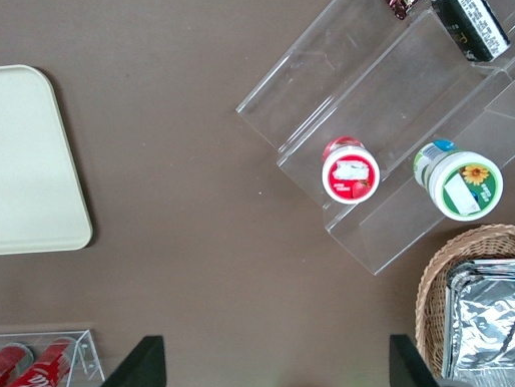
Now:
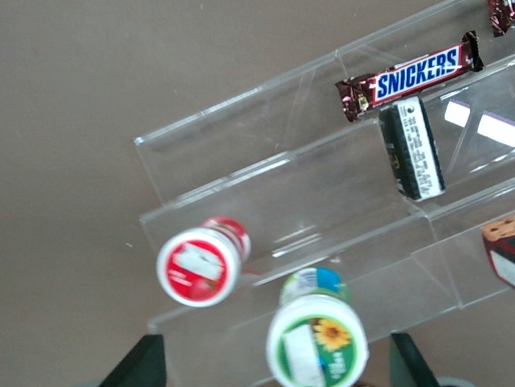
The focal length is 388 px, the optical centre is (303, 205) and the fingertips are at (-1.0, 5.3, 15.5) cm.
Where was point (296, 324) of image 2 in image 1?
[450, 176]
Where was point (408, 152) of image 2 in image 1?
[472, 26]
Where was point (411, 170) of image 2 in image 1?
[479, 39]
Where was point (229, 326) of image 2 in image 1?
[382, 209]
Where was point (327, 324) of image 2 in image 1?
[470, 168]
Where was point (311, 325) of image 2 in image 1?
[460, 173]
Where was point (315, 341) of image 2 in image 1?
[466, 182]
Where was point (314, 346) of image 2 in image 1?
[467, 185]
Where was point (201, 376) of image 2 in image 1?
[376, 249]
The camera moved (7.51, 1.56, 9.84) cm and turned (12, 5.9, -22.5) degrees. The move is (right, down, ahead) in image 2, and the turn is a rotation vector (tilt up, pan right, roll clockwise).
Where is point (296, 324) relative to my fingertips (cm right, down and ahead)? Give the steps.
In image 1: (450, 176)
Lens distortion: small
With the camera's turn undone = (450, 176) rotated by (-12, -5.9, 22.5) degrees = (393, 306)
Disparity in x = 393 - 296 = 97 px
Pixels from centre = 393 - 303 = 90 px
Depth = (focal length × move right - pixels from centre × move ahead) / disparity = (388 × 7.51 - 90 × 9.84) / 97 = (2913.88 - 885.6) / 97 = 2028.28 / 97 = 20.9 cm
Right of the camera = (x - centre x) × depth / focal length = (296 - 303) × 20.9 / 388 = -0.4 cm
Down from the camera = (y - centre y) × depth / focal length = (324 - 205) × 20.9 / 388 = 6.4 cm
Offset = (right, down, depth) - fingertips = (-0.4, 6.4, 20.9) - (-1.0, 5.3, 15.5) = (0.6, 1.1, 5.4) cm
Between the fingers? no
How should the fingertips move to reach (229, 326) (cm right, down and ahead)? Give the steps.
In image 1: (382, 209)
Lens distortion: small
With the camera's turn undone = (382, 209) rotated by (-12, -5.9, 22.5) degrees = (320, 312)
Disparity in x = 320 - 229 = 91 px
Pixels from centre = 320 - 303 = 17 px
Depth = (focal length × move right - pixels from centre × move ahead) / disparity = (388 × 7.51 - 17 × 9.84) / 91 = (2913.88 - 167.28) / 91 = 2746.6 / 91 = 30.2 cm
Right of the camera = (x - centre x) × depth / focal length = (229 - 303) × 30.2 / 388 = -5.8 cm
Down from the camera = (y - centre y) × depth / focal length = (326 - 205) × 30.2 / 388 = 9.4 cm
Offset = (right, down, depth) - fingertips = (-5.8, 9.4, 30.2) - (-1.0, 5.3, 15.5) = (-4.8, 4.1, 14.7) cm
Between the fingers? no
